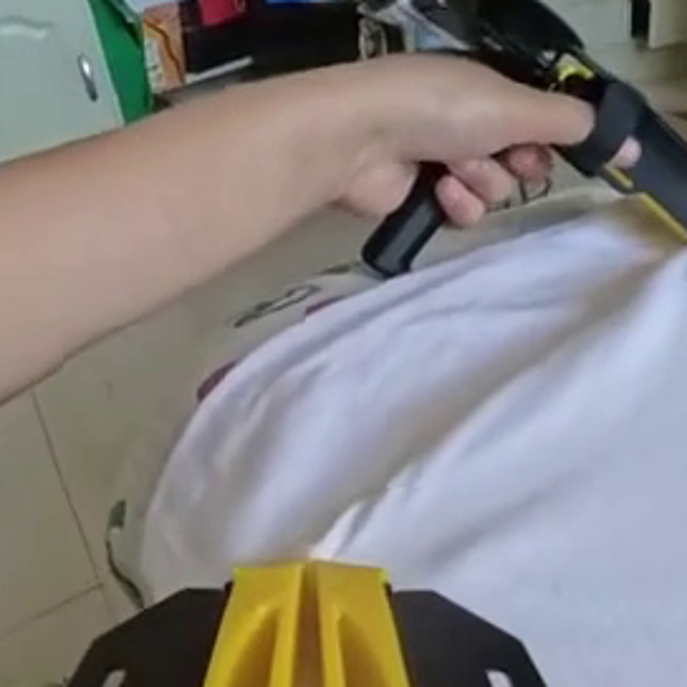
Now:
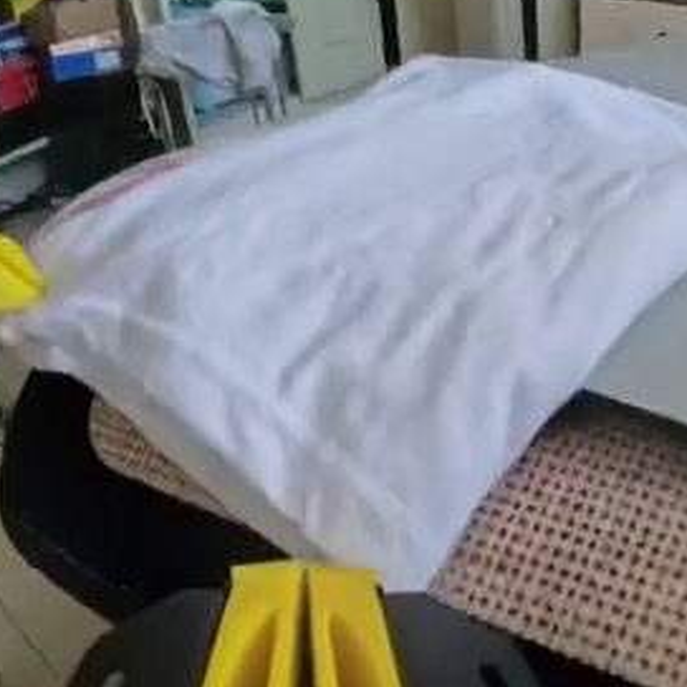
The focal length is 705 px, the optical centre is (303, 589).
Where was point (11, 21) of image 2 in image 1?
out of view
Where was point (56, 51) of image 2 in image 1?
out of view
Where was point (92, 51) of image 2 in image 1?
out of view
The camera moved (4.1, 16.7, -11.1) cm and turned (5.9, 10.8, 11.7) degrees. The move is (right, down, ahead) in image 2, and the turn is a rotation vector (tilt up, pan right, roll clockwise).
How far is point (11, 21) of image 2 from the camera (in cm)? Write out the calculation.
In image 1: out of view, so can't triangulate
Depth by eye ≈ 161.9 cm
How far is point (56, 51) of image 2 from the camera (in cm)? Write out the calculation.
In image 1: out of view, so can't triangulate
Depth by eye ≈ 156.4 cm
